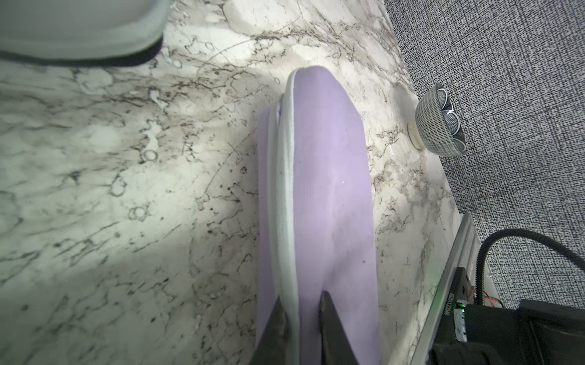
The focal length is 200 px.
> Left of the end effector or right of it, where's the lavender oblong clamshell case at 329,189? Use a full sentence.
Aligning the TCP with the lavender oblong clamshell case at 329,189 requires a shift to the right.
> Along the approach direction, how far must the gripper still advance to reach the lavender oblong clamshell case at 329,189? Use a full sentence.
Looking down the gripper's axis, the fingertips are behind the lavender oblong clamshell case at 329,189 by 0.032 m.
